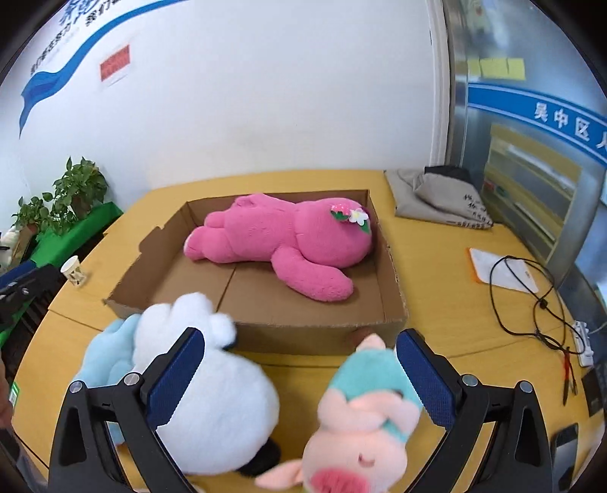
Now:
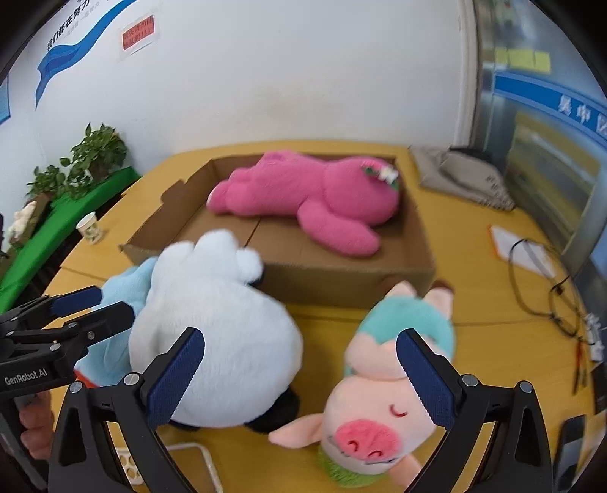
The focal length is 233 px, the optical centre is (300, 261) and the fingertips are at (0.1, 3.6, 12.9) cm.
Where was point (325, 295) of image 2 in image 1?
[299, 346]
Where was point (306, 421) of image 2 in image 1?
[288, 466]
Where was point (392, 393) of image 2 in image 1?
[361, 445]
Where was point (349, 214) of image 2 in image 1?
[322, 260]
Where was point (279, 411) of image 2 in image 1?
[261, 458]
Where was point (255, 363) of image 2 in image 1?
[234, 425]
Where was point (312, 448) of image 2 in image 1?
[296, 488]
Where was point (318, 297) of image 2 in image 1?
[293, 348]
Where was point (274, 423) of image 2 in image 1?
[259, 468]
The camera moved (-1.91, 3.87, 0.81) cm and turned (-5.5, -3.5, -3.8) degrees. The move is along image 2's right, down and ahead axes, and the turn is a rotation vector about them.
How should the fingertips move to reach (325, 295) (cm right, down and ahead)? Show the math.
Same point in image 1: (299, 346)
Lens distortion: too large to triangulate
Depth by eye ≈ 27.7 cm
Right of the camera ≈ 3.0 cm
Down from the camera ≈ 4.2 cm
Offset = (right, down, depth) - fingertips = (3.0, 4.2, 27.7) - (0.1, 3.6, 12.9) = (2.9, 0.6, 14.8) cm
Between the fingers? no
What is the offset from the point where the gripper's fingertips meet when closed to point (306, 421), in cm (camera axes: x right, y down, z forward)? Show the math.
Same point in image 1: (288, 466)
Lens distortion: too large to triangulate
Depth by eye ≈ 15.9 cm
Right of the camera ≈ 0.5 cm
Down from the camera ≈ 13.2 cm
Offset = (right, down, depth) - fingertips = (0.5, 13.2, 15.9) - (0.1, 3.6, 12.9) = (0.4, 9.6, 3.0) cm
Between the fingers? no
